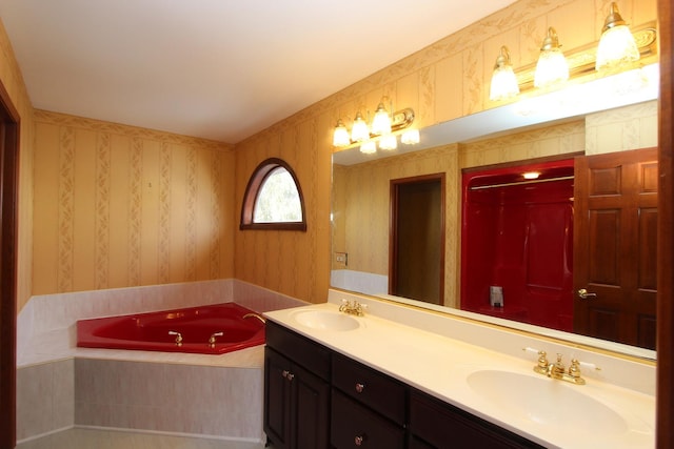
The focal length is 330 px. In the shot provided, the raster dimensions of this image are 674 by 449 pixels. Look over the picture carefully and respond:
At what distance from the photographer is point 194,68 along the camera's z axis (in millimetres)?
2002

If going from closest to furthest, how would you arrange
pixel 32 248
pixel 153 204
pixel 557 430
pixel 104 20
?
pixel 557 430 < pixel 104 20 < pixel 32 248 < pixel 153 204

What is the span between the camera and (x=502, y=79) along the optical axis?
1.33m

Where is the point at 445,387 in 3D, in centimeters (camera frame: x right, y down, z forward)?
(36, 53, 107)

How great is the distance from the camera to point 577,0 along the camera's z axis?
1.22 metres

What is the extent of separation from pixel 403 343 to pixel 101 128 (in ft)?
10.5

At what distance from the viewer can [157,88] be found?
2299mm

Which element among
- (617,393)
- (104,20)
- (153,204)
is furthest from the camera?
(153,204)

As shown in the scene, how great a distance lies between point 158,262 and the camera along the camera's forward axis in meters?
3.28

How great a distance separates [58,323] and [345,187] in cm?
271

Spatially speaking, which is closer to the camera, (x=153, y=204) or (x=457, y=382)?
(x=457, y=382)

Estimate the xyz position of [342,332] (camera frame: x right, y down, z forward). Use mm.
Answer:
(29, 550, 1657)

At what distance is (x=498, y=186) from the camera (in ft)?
4.82

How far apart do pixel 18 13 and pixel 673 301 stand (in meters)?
2.47

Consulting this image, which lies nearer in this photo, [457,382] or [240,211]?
[457,382]

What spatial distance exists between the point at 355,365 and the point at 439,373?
0.35m

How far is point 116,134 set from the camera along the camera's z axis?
307 centimetres

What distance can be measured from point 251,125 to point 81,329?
2223 mm

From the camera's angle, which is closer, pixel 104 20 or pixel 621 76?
pixel 621 76

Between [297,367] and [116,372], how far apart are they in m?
1.36

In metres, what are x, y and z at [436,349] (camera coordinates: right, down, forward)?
(0.43, 0.54, 1.41)

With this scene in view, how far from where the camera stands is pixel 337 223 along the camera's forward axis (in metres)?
2.34

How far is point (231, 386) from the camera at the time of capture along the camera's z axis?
83.4 inches
